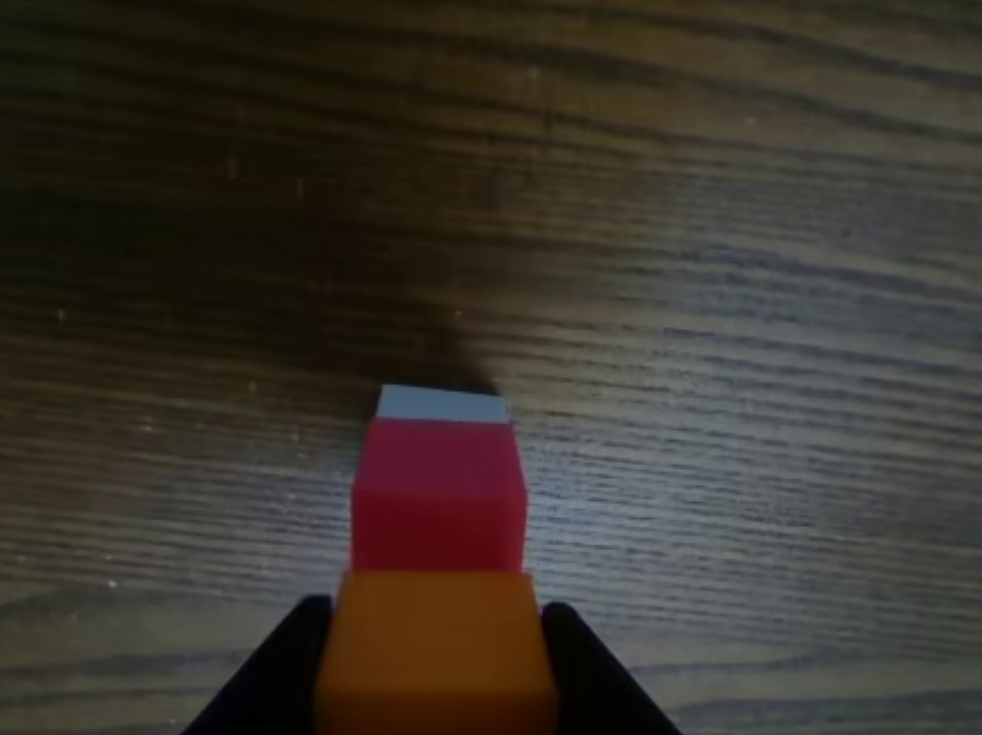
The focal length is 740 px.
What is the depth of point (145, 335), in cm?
15.4
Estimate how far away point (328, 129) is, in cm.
14.2
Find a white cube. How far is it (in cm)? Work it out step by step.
Location: (442, 406)
Endpoints: (382, 400), (507, 412)
Span in the image = √((507 − 382)² + (412 − 400)²) = 126 px
Actual span ≈ 2.6 cm
Depth = focal length × actual span / span in the image = 740 × 2.6 / 126 = 15.3 cm
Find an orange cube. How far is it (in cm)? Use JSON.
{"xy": [424, 678], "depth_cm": 8.0}
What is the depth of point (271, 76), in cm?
13.9
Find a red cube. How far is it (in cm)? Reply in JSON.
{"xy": [440, 502], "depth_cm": 11.2}
